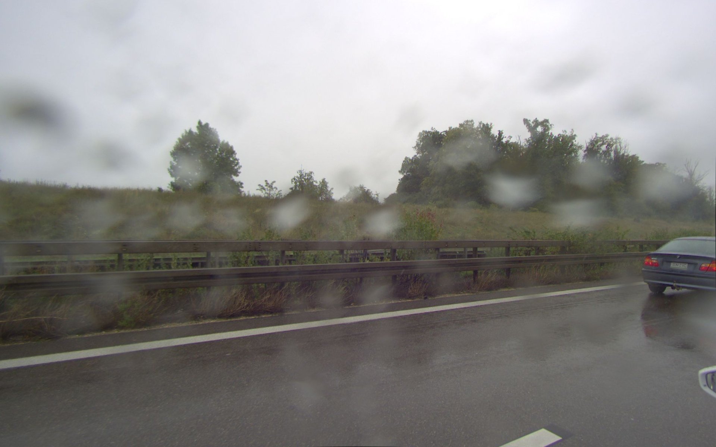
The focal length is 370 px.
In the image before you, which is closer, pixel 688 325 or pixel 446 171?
pixel 688 325

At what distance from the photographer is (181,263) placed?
714cm

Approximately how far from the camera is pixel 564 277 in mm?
11004

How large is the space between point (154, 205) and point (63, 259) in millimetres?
26776

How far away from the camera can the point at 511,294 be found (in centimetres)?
819

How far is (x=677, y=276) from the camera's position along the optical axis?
8036mm

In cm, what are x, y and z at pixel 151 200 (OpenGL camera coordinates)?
(-1823, 217, -3195)

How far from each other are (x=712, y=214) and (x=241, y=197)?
35.1 meters

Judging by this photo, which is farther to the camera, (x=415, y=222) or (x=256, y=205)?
(x=256, y=205)

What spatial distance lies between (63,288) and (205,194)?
107 feet

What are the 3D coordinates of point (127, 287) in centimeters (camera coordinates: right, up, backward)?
(-351, -88, -552)

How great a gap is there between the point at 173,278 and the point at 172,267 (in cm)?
120

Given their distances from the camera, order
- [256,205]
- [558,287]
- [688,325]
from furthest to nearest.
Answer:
1. [256,205]
2. [558,287]
3. [688,325]

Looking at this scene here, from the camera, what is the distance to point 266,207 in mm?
36114

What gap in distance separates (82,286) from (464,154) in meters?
69.5

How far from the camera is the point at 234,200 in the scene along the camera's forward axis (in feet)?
118

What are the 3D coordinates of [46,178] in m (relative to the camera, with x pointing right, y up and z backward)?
(-25.80, 3.75, -30.13)

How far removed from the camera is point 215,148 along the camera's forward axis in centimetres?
4872

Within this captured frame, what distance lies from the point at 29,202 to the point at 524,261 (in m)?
33.7

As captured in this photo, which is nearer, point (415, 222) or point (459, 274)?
point (415, 222)

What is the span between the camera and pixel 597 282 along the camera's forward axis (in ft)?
33.5

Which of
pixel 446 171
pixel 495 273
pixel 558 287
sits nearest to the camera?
pixel 558 287

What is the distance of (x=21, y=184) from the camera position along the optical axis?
28793 mm
